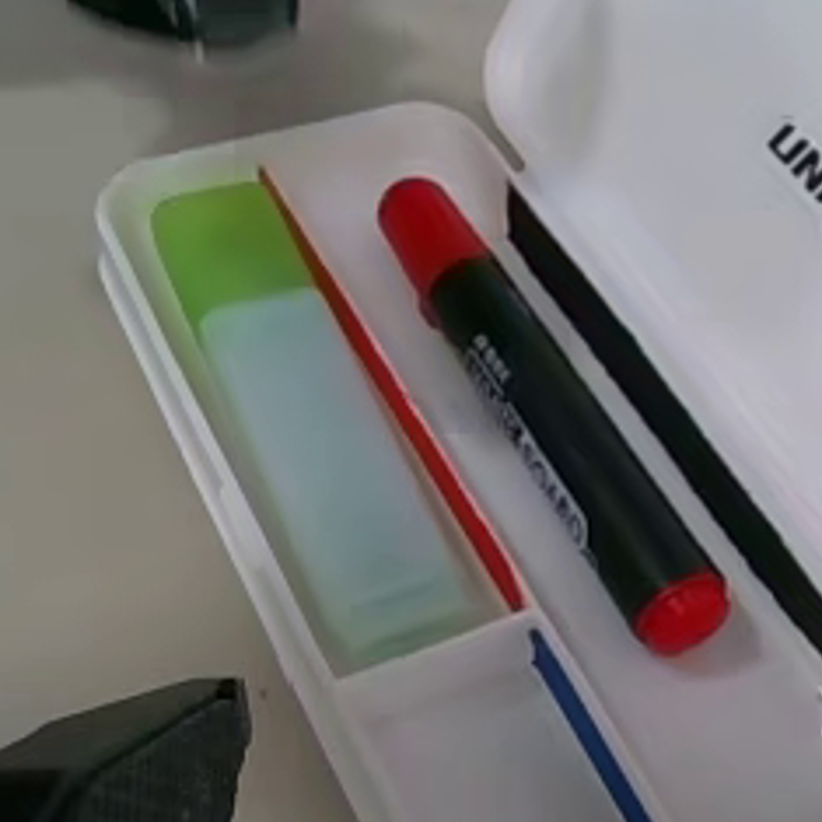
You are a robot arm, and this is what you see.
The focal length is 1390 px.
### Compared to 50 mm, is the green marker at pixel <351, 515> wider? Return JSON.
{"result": false}

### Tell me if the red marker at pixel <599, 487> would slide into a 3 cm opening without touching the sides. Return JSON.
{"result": true}

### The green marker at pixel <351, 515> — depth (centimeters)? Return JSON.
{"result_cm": 26.0}

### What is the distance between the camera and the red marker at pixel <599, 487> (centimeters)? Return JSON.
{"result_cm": 25.1}

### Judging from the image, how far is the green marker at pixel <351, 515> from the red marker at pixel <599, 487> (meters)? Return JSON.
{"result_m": 0.048}

